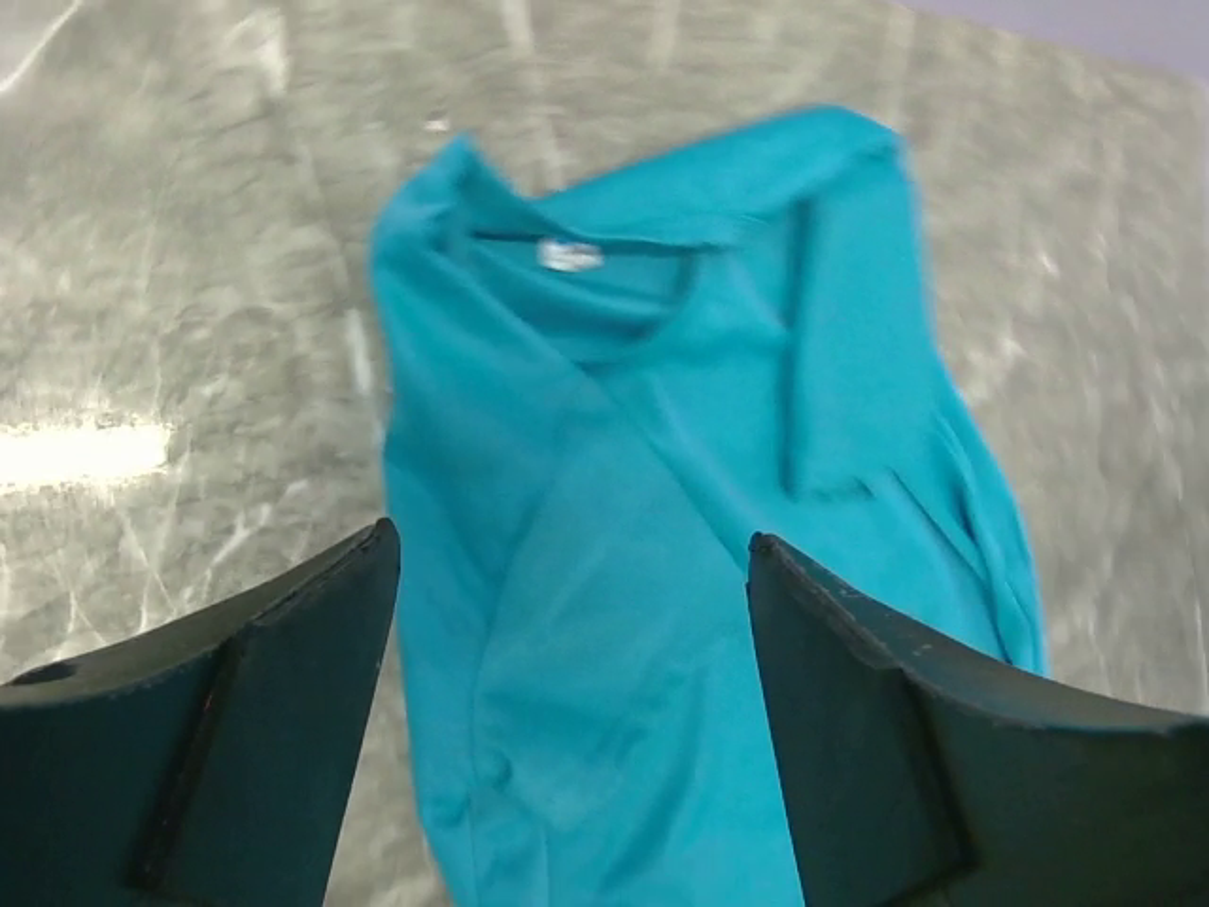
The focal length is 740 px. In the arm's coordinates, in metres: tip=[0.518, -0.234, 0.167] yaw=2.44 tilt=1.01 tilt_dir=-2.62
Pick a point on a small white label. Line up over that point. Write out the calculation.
Small white label: pixel (560, 256)
Spot straight below the gripper: (399, 516)
Gap right in the image ≈ 0.063 m
Gap up in the image ≈ 0.110 m
Image right, in the arm's axes = (cos(yaw), sin(yaw)) = (cos(2.44), sin(2.44)) = (-0.764, 0.645)
Image up, in the arm's axes = (-sin(yaw), cos(yaw)) = (-0.645, -0.764)
Move = gap right × image right + gap up × image up = 0.063 × (-0.764, 0.645) + 0.110 × (-0.645, -0.764) = (-0.119, -0.043) m
New position = tip + move = (0.518, -0.234) + (-0.119, -0.043) = (0.399, -0.277) m
Length of the move = √((-0.119)² + (-0.043)²) = 0.127 m
Lined up to begin with (within 0.02 m)? 0.127 ≥ 0.02, so no
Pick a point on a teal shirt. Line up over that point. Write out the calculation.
Teal shirt: pixel (662, 359)
Spot straight below the gripper: (399, 516)
Gap right in the image ≈ 0.115 m
Gap up in the image ≈ 0.070 m
Image right, in the arm's axes = (cos(yaw), sin(yaw)) = (cos(2.44), sin(2.44)) = (-0.764, 0.645)
Image up, in the arm's axes = (-sin(yaw), cos(yaw)) = (-0.645, -0.764)
Move = gap right × image right + gap up × image up = 0.115 × (-0.764, 0.645) + 0.070 × (-0.645, -0.764) = (-0.133, 0.021) m
New position = tip + move = (0.518, -0.234) + (-0.133, 0.021) = (0.385, -0.213) m
Length of the move = √((-0.133)² + 0.021²) = 0.135 m
Lined up to begin with (within 0.02 m)? 0.135 ≥ 0.02, so no
